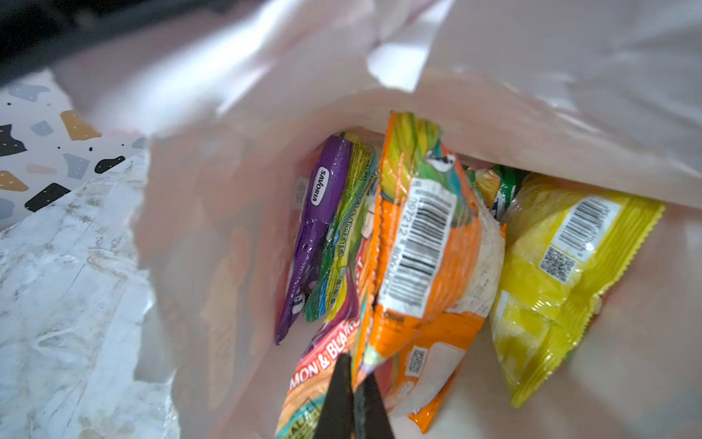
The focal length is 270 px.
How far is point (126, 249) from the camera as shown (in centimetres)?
35.8

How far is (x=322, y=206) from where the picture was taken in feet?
0.71

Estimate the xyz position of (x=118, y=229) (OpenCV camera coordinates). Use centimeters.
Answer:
(-32.5, 1.2, 38.0)

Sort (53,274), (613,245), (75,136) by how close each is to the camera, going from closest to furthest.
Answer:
(613,245) < (53,274) < (75,136)

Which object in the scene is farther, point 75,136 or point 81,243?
point 75,136

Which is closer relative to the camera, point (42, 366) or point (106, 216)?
point (42, 366)

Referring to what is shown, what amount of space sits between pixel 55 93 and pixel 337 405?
615 mm

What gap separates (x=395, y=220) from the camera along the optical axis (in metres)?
0.08

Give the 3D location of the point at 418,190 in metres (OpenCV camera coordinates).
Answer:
(0.020, -0.008, 0.078)

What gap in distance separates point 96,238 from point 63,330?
0.392 ft

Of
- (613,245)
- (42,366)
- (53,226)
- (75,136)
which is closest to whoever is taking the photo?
(613,245)

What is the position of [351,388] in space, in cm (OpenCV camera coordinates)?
(0.0, 4.5, 7.8)

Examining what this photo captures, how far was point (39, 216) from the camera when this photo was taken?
0.41 m

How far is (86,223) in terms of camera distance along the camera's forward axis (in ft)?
1.28

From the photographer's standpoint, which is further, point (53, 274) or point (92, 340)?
point (53, 274)

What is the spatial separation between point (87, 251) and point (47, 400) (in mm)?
168

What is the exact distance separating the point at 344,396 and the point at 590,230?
15.0 cm

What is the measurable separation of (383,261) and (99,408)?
33.3 cm

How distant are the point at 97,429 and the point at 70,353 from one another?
90 mm

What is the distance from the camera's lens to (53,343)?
11.59 inches

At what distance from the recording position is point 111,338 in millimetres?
292

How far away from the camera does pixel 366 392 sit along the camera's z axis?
0.07 m

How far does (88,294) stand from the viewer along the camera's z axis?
325 mm
